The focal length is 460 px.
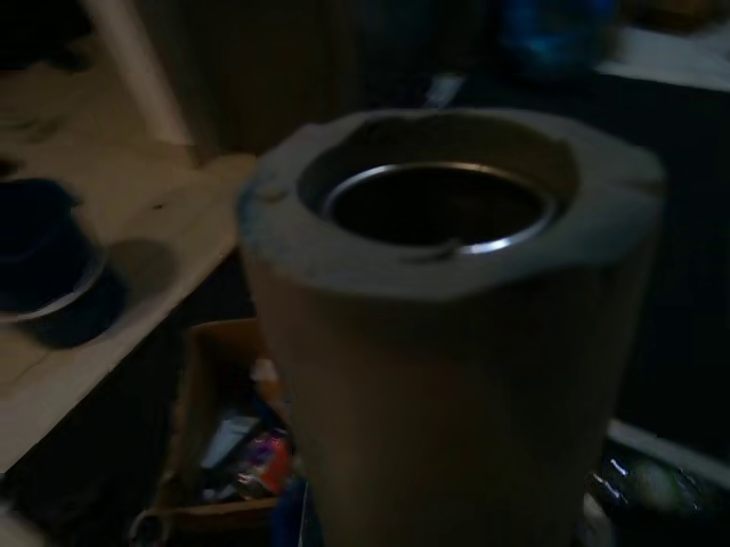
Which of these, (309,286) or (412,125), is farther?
(412,125)

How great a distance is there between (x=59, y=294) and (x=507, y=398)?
102.1 centimetres

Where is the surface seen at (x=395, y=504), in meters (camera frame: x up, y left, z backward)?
(-0.043, -0.005, -0.085)

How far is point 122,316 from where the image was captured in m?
1.04

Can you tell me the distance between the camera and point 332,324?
0.227ft

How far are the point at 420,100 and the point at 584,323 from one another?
1450 mm

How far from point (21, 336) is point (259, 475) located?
0.71 metres

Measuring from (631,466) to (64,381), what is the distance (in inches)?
41.21

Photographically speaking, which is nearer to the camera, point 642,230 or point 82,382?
point 642,230

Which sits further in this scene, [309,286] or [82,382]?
[82,382]

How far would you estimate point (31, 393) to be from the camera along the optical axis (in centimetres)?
93.7

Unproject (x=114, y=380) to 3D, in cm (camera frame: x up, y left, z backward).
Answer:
(-22.3, 51.4, -94.3)

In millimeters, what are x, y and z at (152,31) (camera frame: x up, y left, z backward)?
(574, 515, -1108)

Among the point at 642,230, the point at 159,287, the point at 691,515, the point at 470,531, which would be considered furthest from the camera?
the point at 159,287

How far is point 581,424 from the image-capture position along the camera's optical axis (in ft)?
0.27

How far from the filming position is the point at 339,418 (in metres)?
0.08

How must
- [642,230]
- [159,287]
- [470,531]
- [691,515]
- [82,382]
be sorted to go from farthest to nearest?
[159,287], [82,382], [691,515], [470,531], [642,230]

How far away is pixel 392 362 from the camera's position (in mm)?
71

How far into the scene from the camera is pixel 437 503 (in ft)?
0.26

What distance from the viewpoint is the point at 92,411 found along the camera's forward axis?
0.91m

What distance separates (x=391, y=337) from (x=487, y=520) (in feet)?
0.14

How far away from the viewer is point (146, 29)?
1.10 meters
